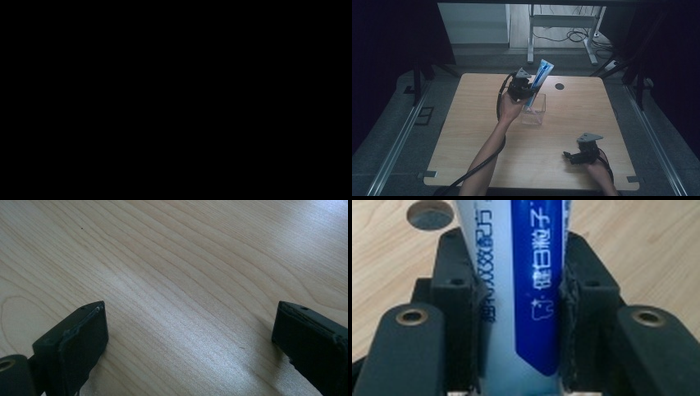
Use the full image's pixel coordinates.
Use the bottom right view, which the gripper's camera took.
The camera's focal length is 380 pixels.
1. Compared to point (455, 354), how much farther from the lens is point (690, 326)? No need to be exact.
approx. 264 millimeters
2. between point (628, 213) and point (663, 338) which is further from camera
point (628, 213)
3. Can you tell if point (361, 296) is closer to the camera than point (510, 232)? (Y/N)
N
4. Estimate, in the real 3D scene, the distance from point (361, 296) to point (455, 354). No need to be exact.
approx. 261 millimeters
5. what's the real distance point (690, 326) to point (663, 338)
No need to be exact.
approx. 298 millimeters
